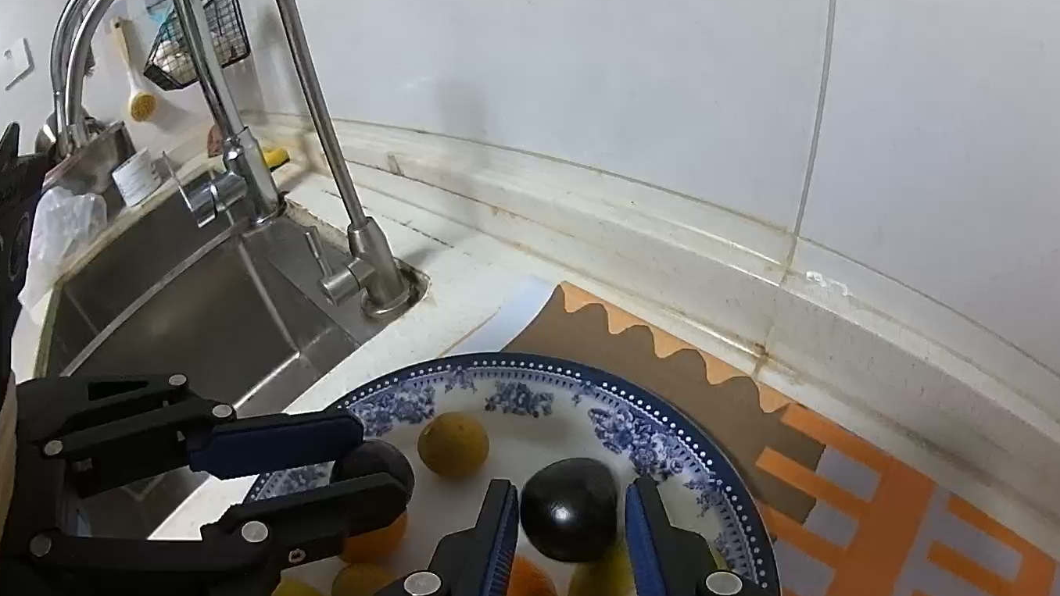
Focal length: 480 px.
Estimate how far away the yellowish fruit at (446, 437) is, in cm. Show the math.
Real size ≈ 2.6 cm
Opposite edges: (430, 421), (477, 468)
Size in pixels = √((477 − 430)² + (468 − 421)²) = 66 px
Depth = focal length × real size ÷ size in pixels = 480 × 2.6 ÷ 66 = 18.9 cm
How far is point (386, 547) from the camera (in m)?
0.160
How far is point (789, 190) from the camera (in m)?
0.180
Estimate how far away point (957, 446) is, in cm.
16.8
